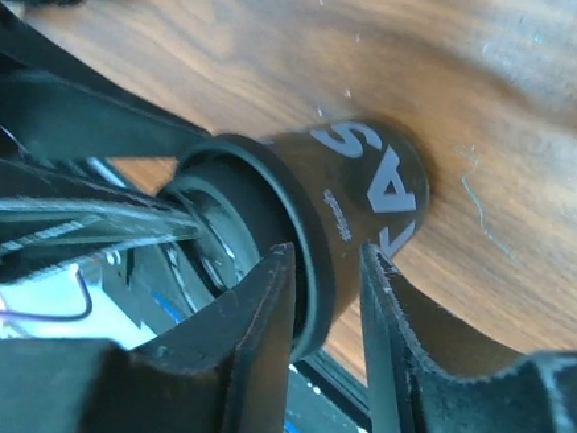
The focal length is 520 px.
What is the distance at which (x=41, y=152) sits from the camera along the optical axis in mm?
208

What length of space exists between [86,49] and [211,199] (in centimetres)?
29.7

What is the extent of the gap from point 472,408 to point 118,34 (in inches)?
15.19

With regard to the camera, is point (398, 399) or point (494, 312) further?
point (494, 312)

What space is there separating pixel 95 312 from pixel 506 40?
53.3 cm

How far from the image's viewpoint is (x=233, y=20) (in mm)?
289

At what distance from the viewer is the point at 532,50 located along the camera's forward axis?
0.610 feet

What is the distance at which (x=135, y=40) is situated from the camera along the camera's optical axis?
14.27 inches

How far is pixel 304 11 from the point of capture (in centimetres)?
25.3

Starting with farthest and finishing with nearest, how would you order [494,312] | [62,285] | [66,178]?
[62,285]
[494,312]
[66,178]

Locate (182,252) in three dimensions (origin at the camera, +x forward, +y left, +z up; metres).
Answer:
(0.203, 0.040, -0.014)

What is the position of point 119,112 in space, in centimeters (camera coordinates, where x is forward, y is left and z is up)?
(18.7, 6.0, 3.7)

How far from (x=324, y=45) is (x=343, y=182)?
0.097 m

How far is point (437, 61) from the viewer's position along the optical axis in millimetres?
215

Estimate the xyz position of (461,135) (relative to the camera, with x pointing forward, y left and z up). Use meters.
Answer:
(0.220, -0.076, 0.035)

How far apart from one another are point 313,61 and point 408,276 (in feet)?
0.402

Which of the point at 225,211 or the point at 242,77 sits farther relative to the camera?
the point at 242,77

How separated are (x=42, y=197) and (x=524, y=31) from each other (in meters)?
0.176

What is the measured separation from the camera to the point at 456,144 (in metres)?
0.224

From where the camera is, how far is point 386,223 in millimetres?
200

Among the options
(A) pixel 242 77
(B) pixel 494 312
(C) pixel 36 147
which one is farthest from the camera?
(A) pixel 242 77

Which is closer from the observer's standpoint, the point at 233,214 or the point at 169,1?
the point at 233,214

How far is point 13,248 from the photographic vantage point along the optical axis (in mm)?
180
